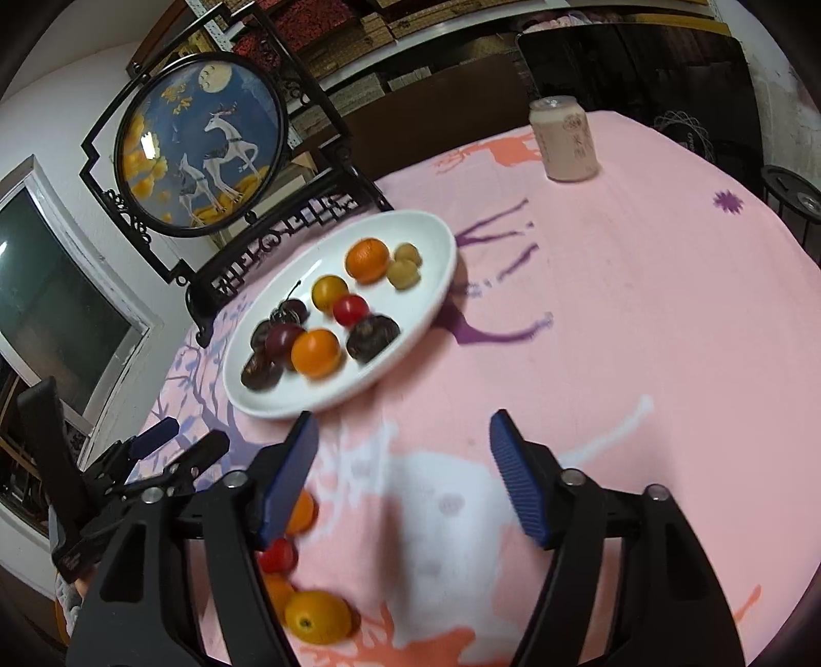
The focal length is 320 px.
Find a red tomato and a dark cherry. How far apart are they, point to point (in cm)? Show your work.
Red tomato: at (349, 309), depth ≈ 25.2 cm
Dark cherry: at (372, 334), depth ≈ 21.7 cm
Difference in the image plane ≈ 3.1 cm
Depth difference = 25.2 - 21.7 = 3.5 cm
Distance = √(difference in the image plane² + depth difference²) = √(3.1² + 3.5²) = 4.7 cm
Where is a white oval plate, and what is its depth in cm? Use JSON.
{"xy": [423, 226], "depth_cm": 29.6}
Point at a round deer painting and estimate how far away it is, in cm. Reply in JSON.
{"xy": [200, 140], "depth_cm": 33.3}
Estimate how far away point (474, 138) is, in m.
0.919
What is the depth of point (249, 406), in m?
0.229
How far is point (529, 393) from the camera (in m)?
0.167
